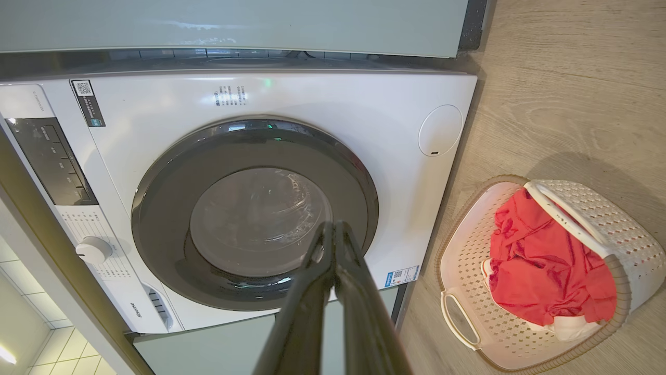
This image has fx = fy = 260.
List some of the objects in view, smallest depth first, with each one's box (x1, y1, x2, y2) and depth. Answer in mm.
white cloth: [481, 259, 600, 342], 361 mm
red cloth: [490, 189, 617, 326], 379 mm
white laundry basket: [436, 176, 666, 373], 422 mm
white washing machine: [0, 63, 476, 333], 456 mm

